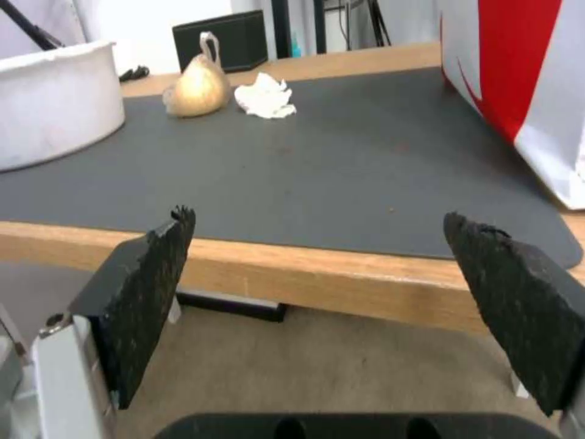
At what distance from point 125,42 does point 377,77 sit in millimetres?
868

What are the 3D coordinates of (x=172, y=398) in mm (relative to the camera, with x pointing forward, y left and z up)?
(1026, 422, -468)

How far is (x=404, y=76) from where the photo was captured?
18.13 inches

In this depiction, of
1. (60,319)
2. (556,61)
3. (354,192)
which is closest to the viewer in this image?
(60,319)

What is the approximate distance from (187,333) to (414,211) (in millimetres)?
1191

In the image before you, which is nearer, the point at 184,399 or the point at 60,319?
the point at 60,319

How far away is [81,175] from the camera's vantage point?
0.346m

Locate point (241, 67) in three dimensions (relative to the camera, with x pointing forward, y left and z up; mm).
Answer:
(728, 130, 280)

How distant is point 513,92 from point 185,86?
1.305 ft

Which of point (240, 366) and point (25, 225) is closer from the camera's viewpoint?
point (25, 225)

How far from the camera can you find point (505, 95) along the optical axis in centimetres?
20.2

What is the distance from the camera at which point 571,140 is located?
169 mm

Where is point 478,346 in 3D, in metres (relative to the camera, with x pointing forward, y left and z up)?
(1.012, -0.633, -0.329)

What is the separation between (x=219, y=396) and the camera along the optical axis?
1010mm

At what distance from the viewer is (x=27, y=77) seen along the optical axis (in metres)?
0.339

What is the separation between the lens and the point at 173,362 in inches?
44.36

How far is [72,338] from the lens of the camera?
6.6 centimetres

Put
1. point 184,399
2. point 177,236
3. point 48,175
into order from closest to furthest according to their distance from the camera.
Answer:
point 177,236
point 48,175
point 184,399

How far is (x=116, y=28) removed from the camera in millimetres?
942

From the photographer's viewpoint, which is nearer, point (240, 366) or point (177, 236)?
point (177, 236)

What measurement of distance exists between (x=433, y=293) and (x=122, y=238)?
229 millimetres

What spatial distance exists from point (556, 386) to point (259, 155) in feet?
0.907

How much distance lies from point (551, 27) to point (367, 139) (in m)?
0.160
